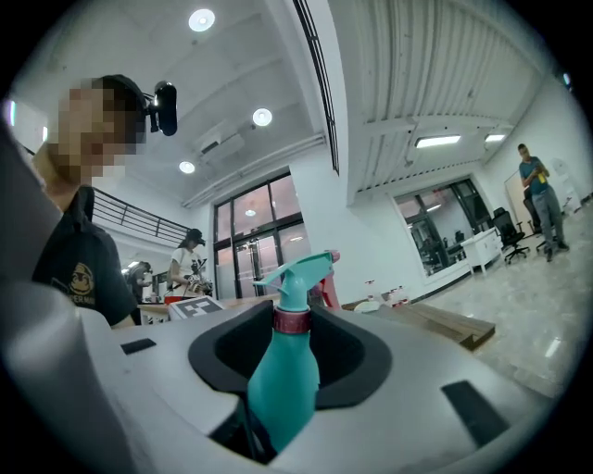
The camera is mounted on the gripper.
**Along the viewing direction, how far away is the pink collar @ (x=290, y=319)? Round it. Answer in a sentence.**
I'd estimate 0.1 m.

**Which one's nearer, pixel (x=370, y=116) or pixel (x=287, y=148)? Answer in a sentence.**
Pixel (x=370, y=116) is nearer the lens.

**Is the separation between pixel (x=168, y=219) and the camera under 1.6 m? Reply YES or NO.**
NO

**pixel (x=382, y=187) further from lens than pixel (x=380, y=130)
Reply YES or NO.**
YES

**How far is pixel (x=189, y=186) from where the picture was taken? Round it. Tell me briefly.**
Around 4.1 m.

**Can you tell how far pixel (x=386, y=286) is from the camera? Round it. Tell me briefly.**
About 2.5 m from the camera.

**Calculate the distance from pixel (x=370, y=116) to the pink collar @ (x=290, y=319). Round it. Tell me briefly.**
About 2.4 m, straight-line.

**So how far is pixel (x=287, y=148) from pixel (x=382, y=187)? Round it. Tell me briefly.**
Estimated: 2.7 m.

